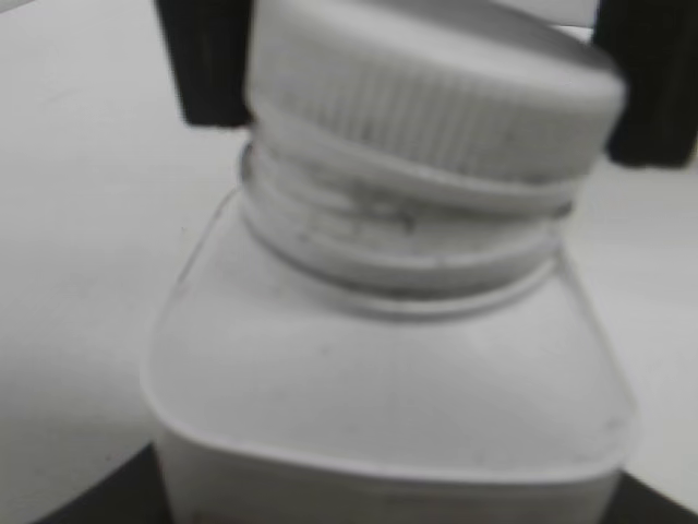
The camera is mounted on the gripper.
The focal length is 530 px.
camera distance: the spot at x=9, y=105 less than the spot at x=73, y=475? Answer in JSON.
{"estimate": false}
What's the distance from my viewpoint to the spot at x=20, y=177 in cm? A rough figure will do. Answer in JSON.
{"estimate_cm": 26}
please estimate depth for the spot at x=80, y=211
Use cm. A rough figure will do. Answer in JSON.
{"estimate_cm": 25}
